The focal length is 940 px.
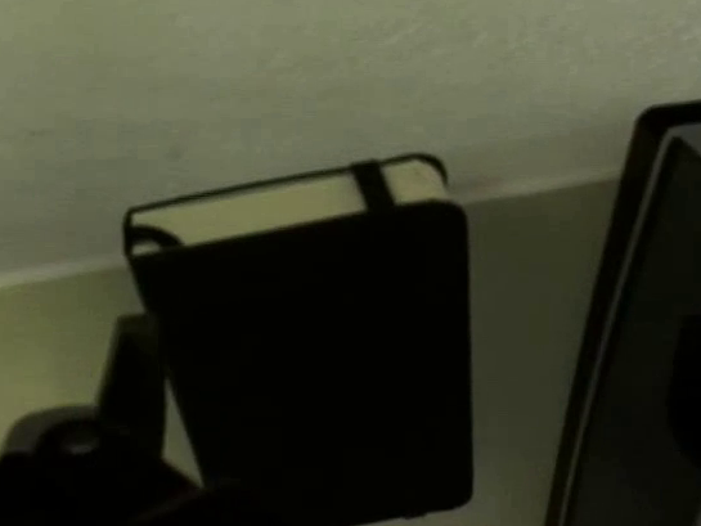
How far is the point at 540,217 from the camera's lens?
0.218 m

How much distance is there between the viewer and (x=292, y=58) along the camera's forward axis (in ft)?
0.859

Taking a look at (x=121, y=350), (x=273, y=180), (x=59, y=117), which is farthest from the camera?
(x=59, y=117)

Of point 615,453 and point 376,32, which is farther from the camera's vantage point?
point 376,32

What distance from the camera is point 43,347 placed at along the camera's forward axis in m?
0.215

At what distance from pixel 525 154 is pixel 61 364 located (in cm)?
11.9

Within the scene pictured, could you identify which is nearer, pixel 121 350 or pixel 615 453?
pixel 121 350

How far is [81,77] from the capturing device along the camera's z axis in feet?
0.865

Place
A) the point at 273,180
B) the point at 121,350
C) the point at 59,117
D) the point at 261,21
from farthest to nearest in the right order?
the point at 261,21
the point at 59,117
the point at 273,180
the point at 121,350

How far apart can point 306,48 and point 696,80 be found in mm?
101

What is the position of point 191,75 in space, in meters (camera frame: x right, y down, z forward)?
(-0.045, -0.053, 0.260)

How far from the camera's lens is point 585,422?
0.826 feet

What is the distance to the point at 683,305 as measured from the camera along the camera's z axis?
192mm

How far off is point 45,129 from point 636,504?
0.576 ft

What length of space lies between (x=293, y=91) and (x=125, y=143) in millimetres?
47

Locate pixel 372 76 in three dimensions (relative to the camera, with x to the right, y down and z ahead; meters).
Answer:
(0.005, -0.050, 0.252)

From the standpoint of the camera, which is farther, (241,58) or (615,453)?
(241,58)

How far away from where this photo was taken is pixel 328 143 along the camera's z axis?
0.758 ft

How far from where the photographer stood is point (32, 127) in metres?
0.246

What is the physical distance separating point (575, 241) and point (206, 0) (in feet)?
0.464

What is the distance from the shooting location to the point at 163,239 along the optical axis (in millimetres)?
202

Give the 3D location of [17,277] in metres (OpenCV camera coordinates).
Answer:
(-0.073, 0.003, 0.201)

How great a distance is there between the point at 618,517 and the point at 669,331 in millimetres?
70
